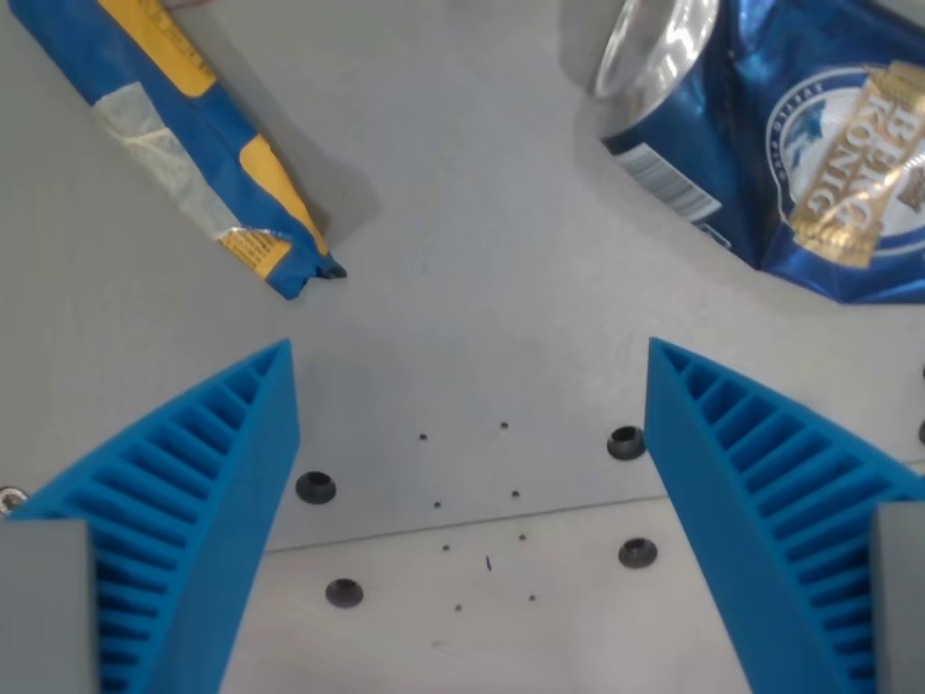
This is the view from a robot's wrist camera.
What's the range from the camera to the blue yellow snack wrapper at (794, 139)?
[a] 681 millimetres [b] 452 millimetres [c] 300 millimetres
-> [c]
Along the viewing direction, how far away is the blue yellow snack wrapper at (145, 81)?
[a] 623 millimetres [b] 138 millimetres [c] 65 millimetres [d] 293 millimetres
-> [d]
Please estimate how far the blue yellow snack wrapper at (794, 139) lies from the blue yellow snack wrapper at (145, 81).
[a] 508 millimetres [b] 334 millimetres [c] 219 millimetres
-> [c]
